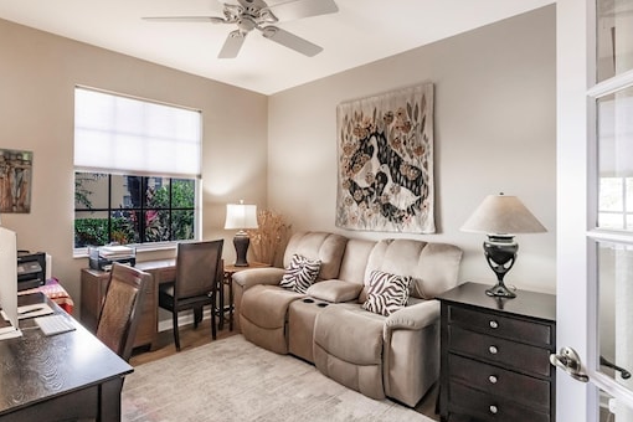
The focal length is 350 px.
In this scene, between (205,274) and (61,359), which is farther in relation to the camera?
(205,274)

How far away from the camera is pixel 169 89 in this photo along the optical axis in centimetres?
374

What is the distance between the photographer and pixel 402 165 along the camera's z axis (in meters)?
3.42

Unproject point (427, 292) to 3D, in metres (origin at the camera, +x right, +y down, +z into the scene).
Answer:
(0.89, 0.66, 2.95)

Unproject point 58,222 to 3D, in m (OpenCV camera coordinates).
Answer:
(-2.32, 0.10, 3.03)

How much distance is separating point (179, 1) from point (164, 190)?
2054 mm

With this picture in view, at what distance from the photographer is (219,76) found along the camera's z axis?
13.2 ft

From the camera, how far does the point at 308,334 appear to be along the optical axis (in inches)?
115

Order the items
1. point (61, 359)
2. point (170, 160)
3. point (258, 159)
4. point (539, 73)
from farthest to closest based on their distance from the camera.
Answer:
1. point (258, 159)
2. point (170, 160)
3. point (539, 73)
4. point (61, 359)

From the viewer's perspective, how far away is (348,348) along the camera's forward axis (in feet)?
8.42

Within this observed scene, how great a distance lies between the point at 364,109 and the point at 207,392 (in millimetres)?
2923

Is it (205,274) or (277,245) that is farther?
(277,245)

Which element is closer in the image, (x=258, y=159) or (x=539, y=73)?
(x=539, y=73)

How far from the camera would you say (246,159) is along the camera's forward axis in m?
4.55

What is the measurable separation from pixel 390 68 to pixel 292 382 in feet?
9.81

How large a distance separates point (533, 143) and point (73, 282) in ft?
13.3

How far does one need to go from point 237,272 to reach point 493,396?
242 centimetres

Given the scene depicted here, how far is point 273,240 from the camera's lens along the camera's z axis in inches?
174

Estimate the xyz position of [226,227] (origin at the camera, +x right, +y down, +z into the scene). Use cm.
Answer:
(-104, 19, 397)

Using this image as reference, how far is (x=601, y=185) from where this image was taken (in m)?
0.90

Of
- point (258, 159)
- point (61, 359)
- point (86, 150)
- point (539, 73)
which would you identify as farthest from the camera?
point (258, 159)

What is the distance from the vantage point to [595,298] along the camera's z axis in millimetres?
921

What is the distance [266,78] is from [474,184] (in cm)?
259
